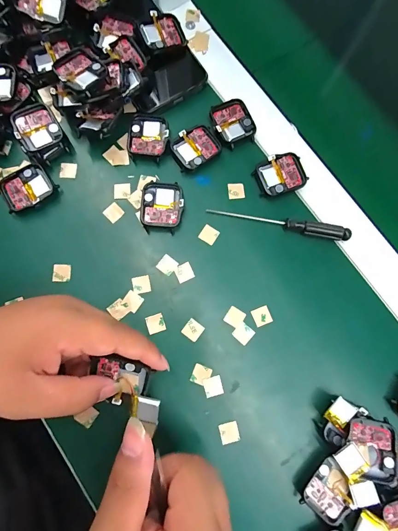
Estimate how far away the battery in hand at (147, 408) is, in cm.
22.7
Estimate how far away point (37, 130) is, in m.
0.281
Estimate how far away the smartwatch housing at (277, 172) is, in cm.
29.9
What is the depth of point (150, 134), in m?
0.296
